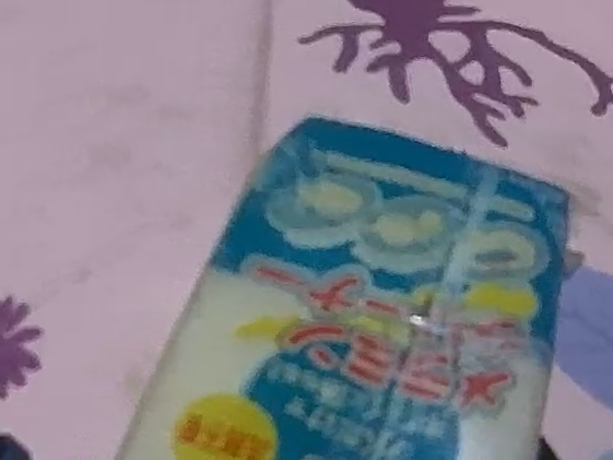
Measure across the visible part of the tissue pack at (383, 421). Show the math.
True size ≈ 5.3 cm
Opposite edges: (155, 367), (535, 458)
Size in pixels = √((535 - 155)² + (458 - 367)²) = 391 px
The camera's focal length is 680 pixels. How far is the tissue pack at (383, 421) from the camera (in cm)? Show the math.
Distance = focal length × true size / size in pixels = 680 × 5.3 / 391 = 9.2 cm
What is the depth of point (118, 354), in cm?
14.2
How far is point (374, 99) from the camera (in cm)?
18.8
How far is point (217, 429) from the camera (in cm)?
8.4
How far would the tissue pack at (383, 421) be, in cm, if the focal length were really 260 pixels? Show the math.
Distance = focal length × true size / size in pixels = 260 × 5.3 / 391 = 3.5 cm
